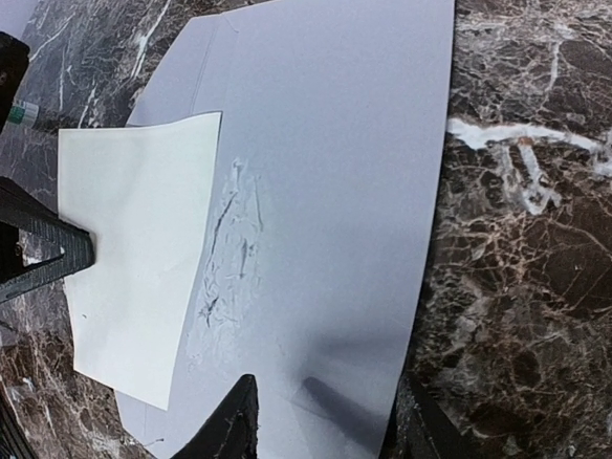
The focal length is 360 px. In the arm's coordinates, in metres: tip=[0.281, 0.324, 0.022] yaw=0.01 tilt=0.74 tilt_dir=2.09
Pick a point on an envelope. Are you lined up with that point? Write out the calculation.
Envelope: at (327, 82)
Spot straight below the gripper: (340, 381)
Error right in the image ≈ -0.003 m
Error up in the image ≈ 0.099 m
Image right, in the arm's axes = (cos(yaw), sin(yaw)) = (cos(0.01), sin(0.01)) = (1.000, 0.010)
Image up, in the arm's axes = (-sin(yaw), cos(yaw)) = (-0.010, 1.000)
Move = error right · image right + error up · image up = -0.003 · (1.000, 0.010) + 0.099 · (-0.010, 1.000) = (-0.004, 0.099) m
Target = tip + move = (0.281, 0.324) + (-0.004, 0.099) = (0.277, 0.423) m
Distance to move = √((-0.004)² + 0.099²) = 0.099 m
Lined up (within 0.02 m)? 0.099 ≥ 0.02, so no
